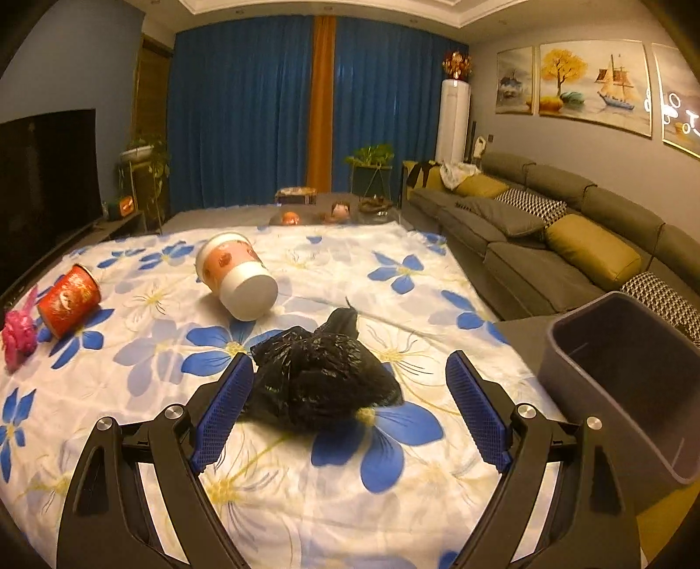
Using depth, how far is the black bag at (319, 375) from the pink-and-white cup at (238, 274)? 13.5 centimeters
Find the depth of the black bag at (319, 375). 14.3 centimeters
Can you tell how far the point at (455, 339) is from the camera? 24.6 centimeters
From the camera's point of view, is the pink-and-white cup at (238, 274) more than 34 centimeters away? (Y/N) N
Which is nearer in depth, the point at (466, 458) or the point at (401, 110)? The point at (466, 458)
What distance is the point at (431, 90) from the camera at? 255.3 centimeters
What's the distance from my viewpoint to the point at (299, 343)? 16.4 centimeters
